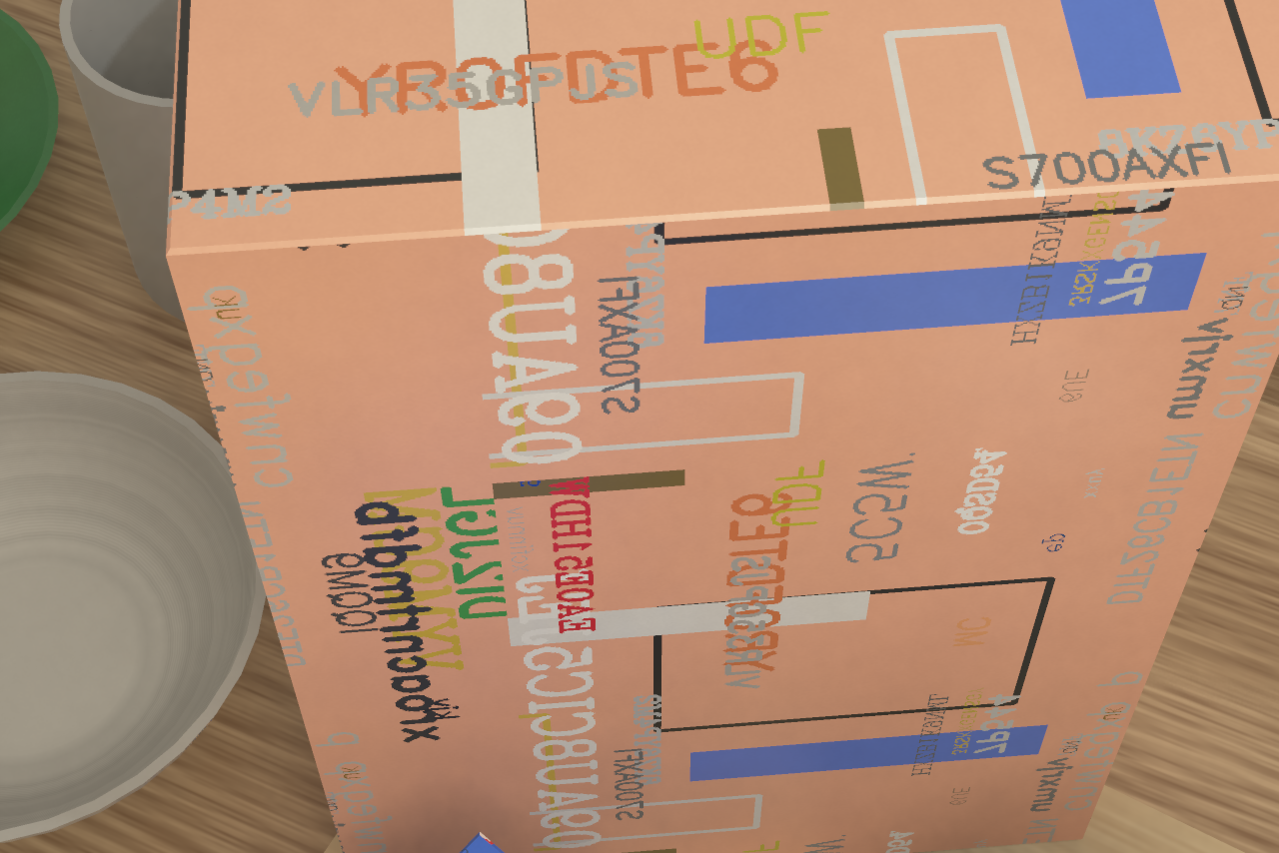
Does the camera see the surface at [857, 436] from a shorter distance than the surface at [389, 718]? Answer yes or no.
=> yes
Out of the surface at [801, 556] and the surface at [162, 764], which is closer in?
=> the surface at [801, 556]
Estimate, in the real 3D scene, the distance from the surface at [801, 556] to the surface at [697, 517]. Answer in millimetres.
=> roughly 28 millimeters
